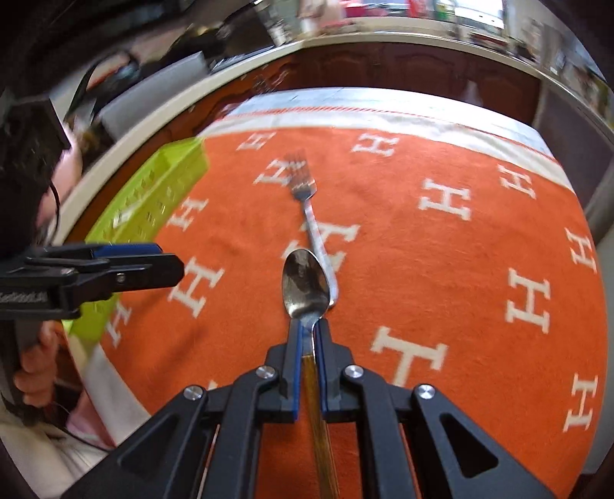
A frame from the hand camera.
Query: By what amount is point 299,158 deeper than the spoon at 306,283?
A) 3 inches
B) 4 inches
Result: B
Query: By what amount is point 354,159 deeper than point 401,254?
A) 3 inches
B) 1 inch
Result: A
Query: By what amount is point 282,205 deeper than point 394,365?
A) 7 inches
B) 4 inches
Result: B
